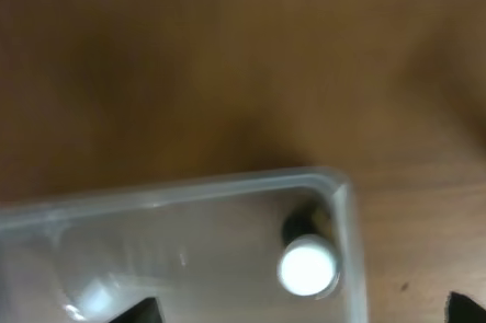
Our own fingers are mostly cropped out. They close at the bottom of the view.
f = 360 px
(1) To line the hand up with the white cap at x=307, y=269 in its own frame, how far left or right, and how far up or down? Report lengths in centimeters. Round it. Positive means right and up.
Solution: [1, -5]
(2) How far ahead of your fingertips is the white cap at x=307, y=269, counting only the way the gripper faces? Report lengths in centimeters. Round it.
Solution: 9
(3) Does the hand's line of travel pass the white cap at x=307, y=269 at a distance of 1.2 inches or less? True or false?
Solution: False
